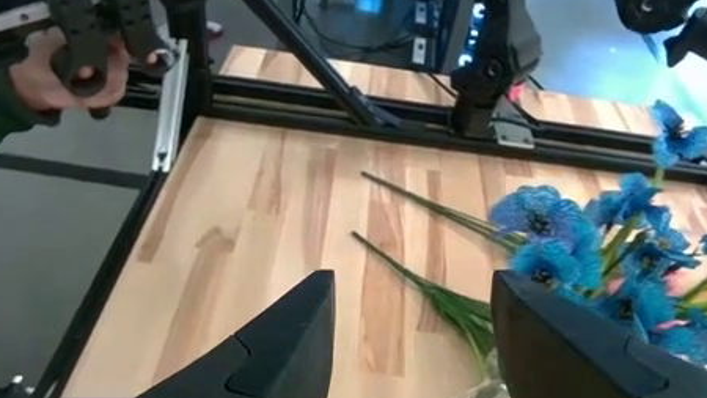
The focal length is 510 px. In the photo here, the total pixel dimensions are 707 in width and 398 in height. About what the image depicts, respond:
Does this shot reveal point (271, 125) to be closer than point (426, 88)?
Yes

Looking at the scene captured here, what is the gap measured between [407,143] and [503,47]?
174 mm

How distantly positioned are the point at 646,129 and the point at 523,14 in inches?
13.40

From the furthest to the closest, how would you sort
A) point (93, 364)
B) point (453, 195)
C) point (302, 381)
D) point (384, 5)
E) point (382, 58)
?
1. point (384, 5)
2. point (382, 58)
3. point (453, 195)
4. point (93, 364)
5. point (302, 381)

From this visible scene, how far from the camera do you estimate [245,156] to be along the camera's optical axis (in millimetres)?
632

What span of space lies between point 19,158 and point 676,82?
3.006 meters

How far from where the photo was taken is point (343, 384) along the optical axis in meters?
0.436

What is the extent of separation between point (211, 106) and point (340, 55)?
1.685 m

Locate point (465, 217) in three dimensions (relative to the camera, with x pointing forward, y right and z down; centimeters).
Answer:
(59.3, 13.2, 2.2)

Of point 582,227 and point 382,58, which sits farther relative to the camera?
point 382,58

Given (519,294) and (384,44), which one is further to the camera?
(384,44)

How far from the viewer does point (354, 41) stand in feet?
7.868

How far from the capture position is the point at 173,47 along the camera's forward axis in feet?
1.965

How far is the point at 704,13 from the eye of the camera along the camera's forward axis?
43.3 centimetres

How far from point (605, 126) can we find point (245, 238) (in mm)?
564

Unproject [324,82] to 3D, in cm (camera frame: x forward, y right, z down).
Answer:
(63.6, -3.5, -14.3)

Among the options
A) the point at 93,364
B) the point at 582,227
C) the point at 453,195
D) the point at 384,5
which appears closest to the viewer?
the point at 582,227

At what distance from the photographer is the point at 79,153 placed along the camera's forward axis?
177.9cm

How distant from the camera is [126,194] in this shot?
166.5cm

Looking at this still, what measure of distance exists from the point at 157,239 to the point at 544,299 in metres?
0.496

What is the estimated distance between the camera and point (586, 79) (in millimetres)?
2534

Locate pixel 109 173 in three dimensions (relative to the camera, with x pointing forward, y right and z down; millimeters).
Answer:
(1723, -807, -83)

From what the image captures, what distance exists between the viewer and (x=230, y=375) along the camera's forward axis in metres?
0.063
